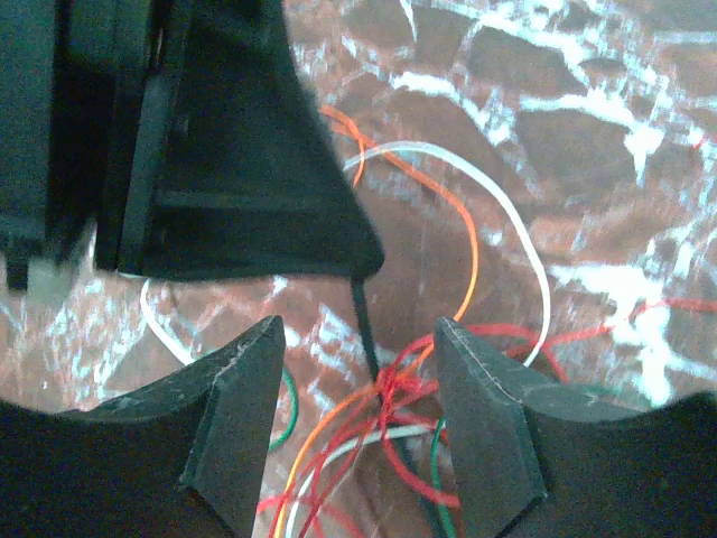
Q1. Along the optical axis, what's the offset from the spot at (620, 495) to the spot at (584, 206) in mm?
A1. About 174 mm.

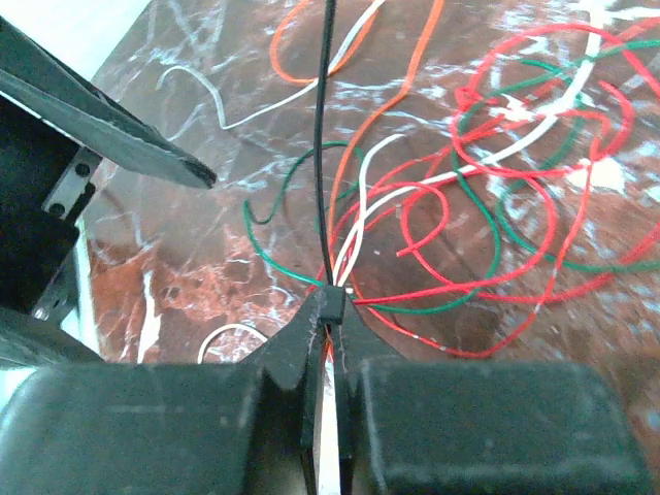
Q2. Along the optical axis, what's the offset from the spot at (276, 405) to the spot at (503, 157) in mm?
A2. About 147 mm.

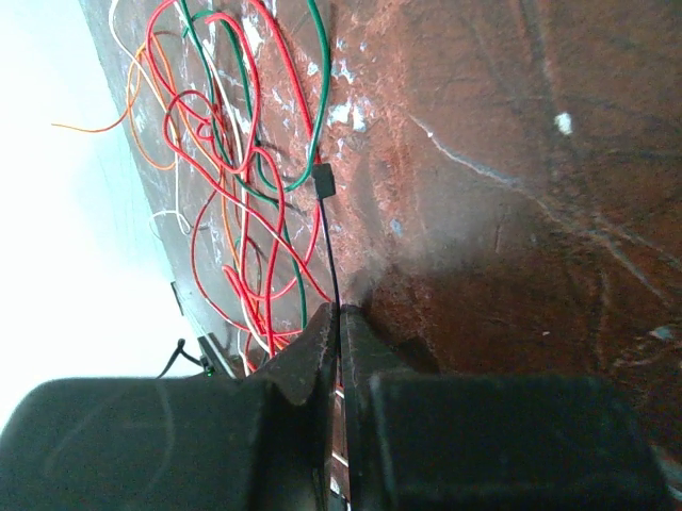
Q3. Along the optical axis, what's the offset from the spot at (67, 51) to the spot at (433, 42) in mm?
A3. About -526 mm.

